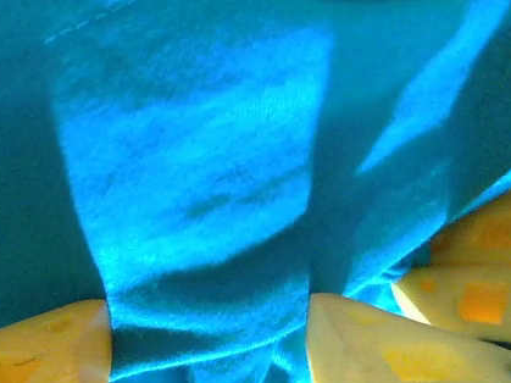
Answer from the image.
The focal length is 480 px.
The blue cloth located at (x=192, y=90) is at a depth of 8.0 cm.
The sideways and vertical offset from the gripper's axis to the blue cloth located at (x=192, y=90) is 0.3 cm left and 4.5 cm up.
